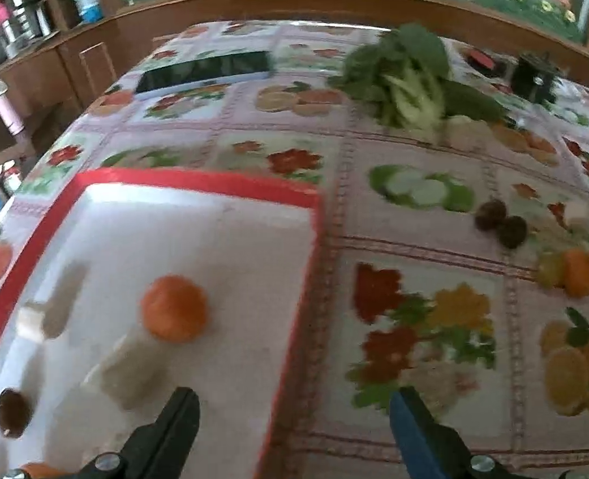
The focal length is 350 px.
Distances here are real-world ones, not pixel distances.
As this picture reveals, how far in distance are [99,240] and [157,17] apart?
119.3 cm

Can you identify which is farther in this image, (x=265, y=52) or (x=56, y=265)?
(x=265, y=52)

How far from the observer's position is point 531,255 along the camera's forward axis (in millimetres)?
211

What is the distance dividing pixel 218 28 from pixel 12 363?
1.842 feet

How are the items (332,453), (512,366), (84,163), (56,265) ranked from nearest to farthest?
(332,453), (512,366), (56,265), (84,163)

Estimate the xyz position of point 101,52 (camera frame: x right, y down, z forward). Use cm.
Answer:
(-73.5, -76.9, 107.2)

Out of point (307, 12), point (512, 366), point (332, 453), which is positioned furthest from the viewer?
point (307, 12)

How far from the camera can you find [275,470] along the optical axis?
5.39 inches

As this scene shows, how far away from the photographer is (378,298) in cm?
19.4

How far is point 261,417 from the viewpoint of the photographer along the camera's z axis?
15.2 cm

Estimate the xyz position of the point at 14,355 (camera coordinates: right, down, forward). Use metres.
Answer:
(-0.194, 0.069, 0.172)

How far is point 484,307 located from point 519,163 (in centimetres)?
17.6

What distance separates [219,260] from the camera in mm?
212

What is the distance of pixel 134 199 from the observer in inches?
9.78

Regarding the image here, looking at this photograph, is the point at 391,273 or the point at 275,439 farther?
the point at 391,273

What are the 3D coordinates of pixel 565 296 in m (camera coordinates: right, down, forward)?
(0.192, 0.031, 0.189)

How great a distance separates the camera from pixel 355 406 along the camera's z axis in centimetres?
15.6

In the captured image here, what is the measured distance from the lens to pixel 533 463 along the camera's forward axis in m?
0.126

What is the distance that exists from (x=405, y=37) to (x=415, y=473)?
15.23 inches

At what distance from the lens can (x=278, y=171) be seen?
0.266 metres

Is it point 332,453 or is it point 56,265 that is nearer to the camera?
point 332,453

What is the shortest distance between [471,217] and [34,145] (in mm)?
1361

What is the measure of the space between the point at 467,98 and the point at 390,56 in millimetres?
94
